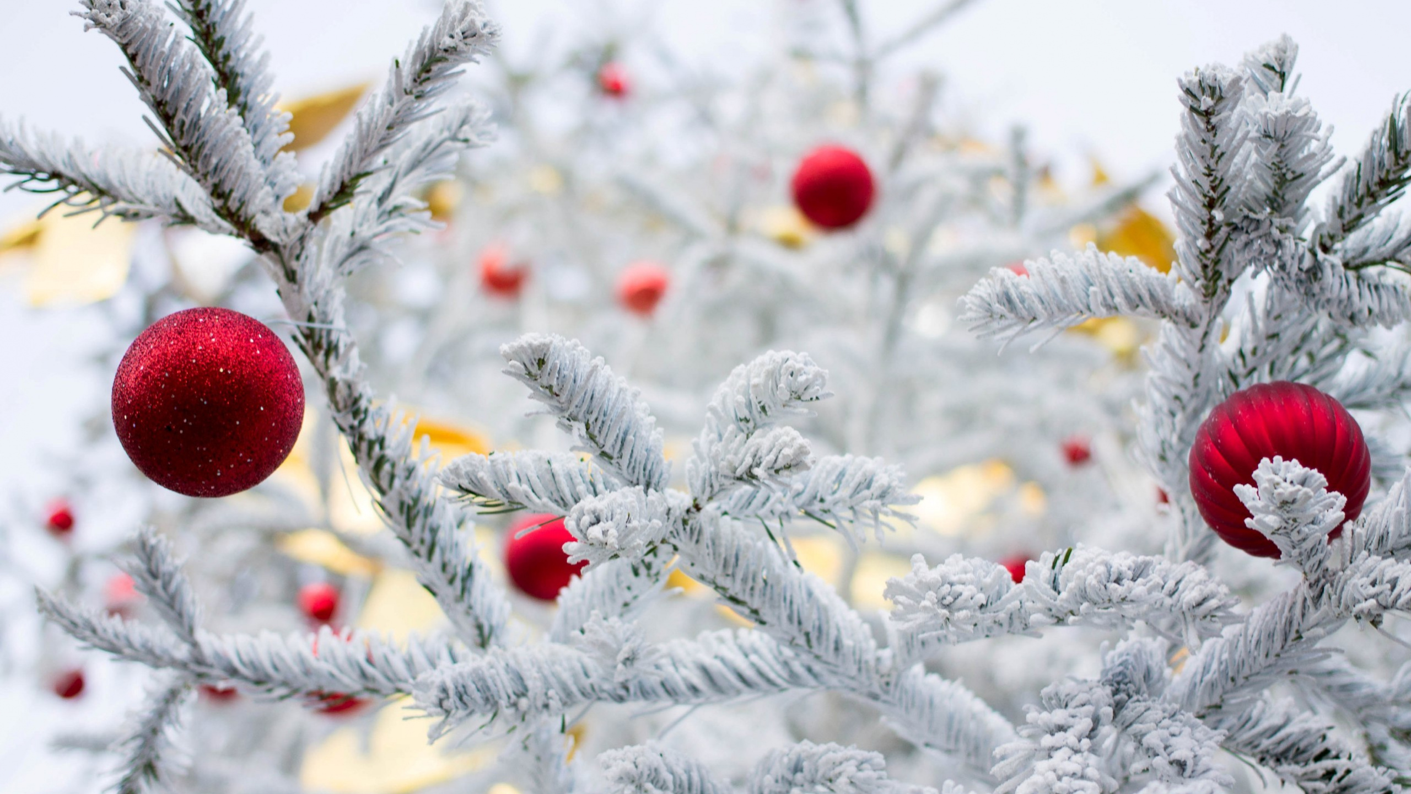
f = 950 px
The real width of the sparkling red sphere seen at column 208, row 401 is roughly 6.8 cm.
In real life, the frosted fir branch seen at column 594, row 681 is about 16.0 cm long.
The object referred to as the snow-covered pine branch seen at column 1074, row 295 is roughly 8.5 cm long.
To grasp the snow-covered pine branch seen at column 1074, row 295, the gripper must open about 2.6 cm.
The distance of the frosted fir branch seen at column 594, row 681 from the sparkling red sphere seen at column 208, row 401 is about 18.0 cm.
